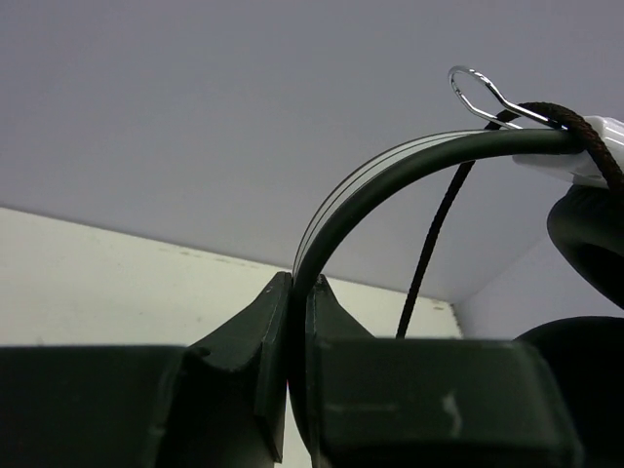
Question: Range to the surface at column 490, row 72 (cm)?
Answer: 54.9

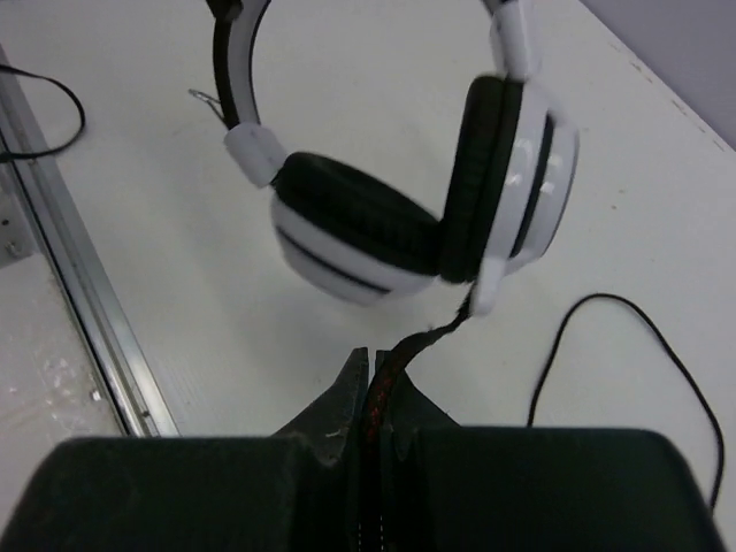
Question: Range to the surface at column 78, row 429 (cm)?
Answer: 35.0

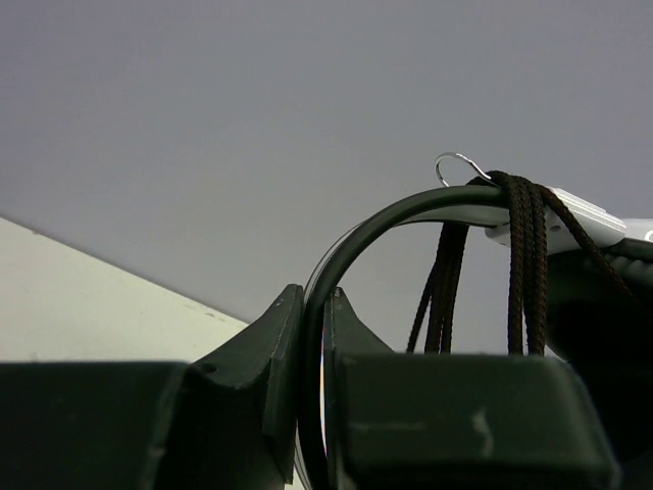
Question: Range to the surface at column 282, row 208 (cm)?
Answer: 64.8

